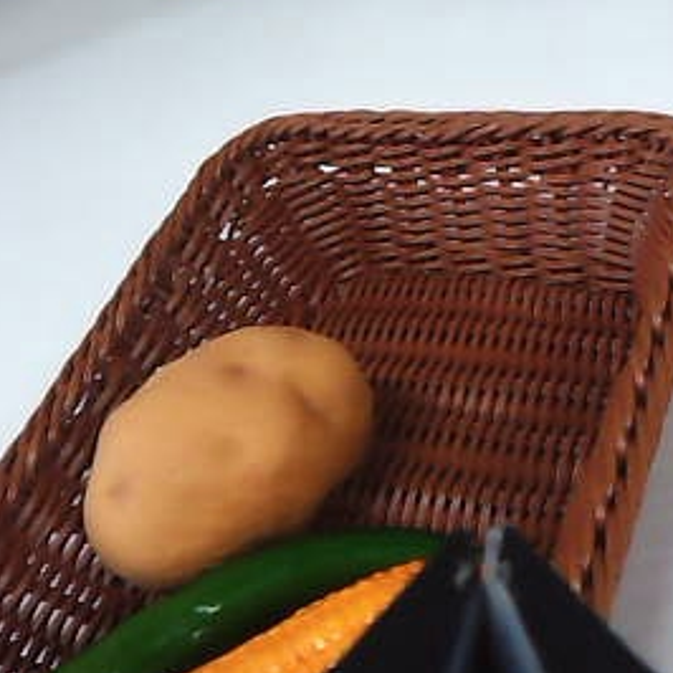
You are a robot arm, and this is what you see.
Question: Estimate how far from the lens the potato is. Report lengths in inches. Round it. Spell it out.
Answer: Thirteen inches.

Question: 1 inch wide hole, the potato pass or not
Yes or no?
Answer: No.

